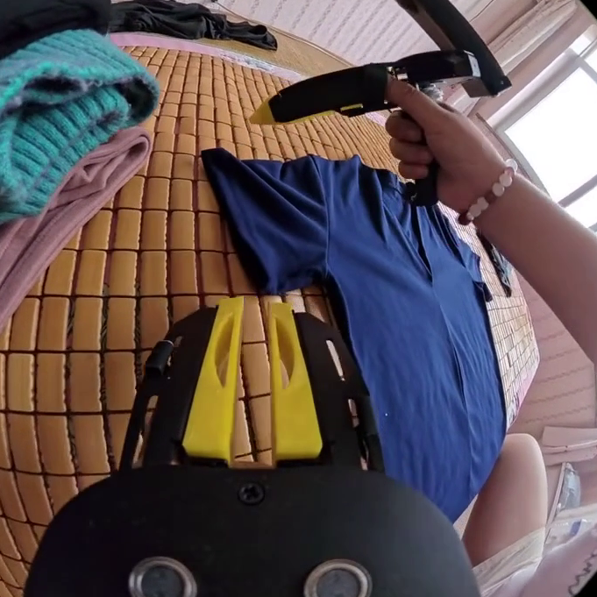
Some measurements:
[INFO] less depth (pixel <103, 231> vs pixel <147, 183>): pixel <103, 231>
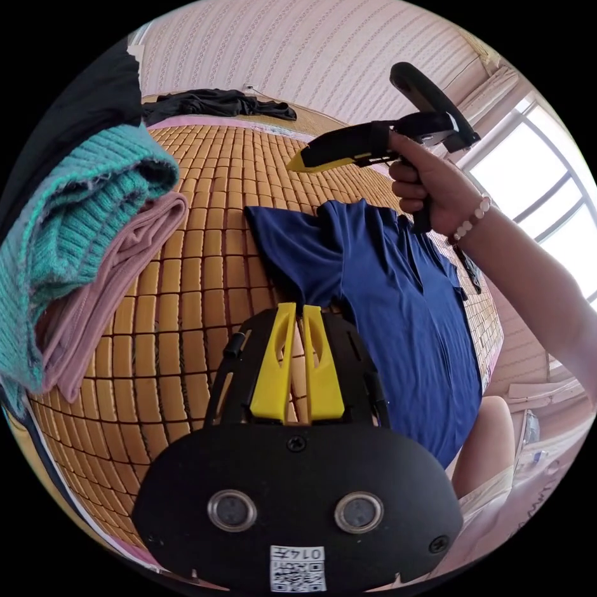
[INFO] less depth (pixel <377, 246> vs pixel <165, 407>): pixel <165, 407>
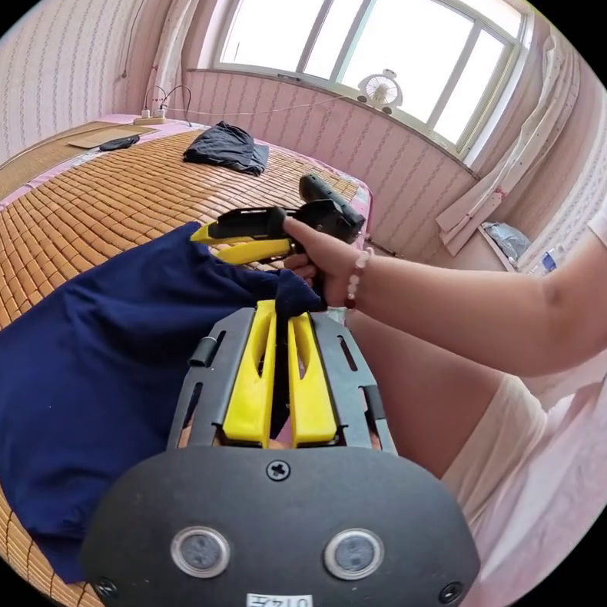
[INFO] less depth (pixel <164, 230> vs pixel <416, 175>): pixel <164, 230>
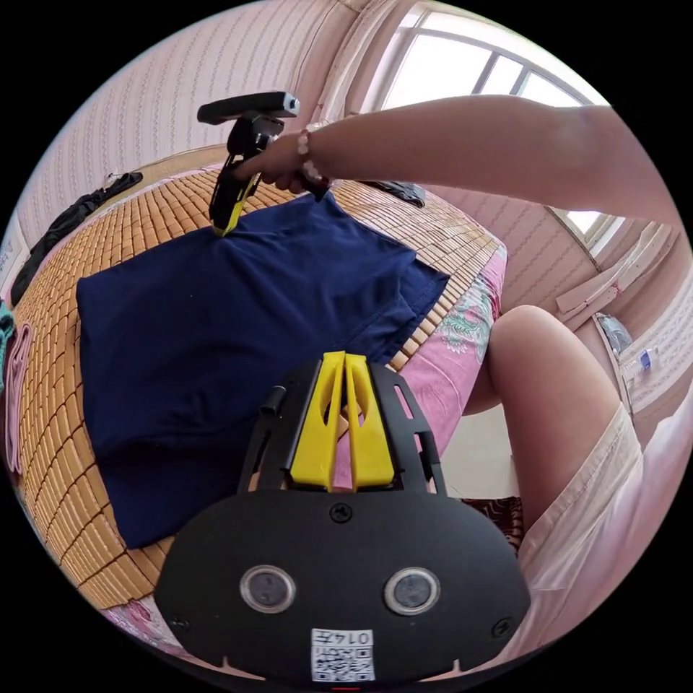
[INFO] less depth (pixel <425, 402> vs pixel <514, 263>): pixel <425, 402>
